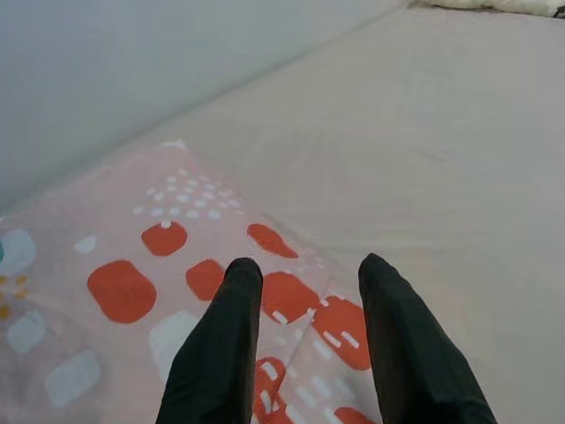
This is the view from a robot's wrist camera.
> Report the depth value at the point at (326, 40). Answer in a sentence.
As far as I can tell, the point at (326, 40) is 0.978m from the camera.
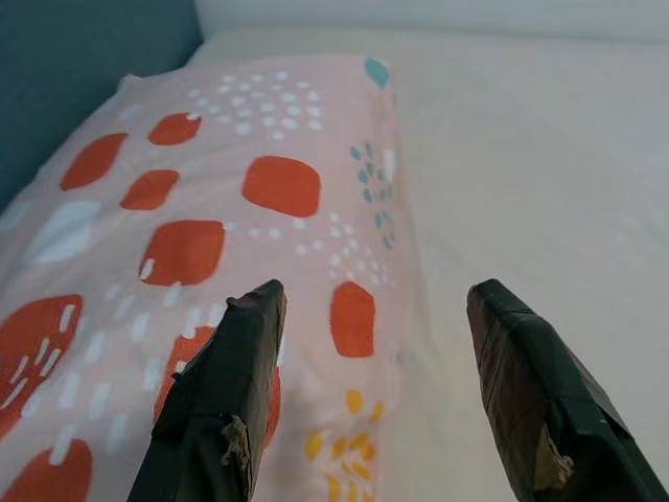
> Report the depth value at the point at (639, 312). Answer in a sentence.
As far as I can tell, the point at (639, 312) is 0.392m from the camera.
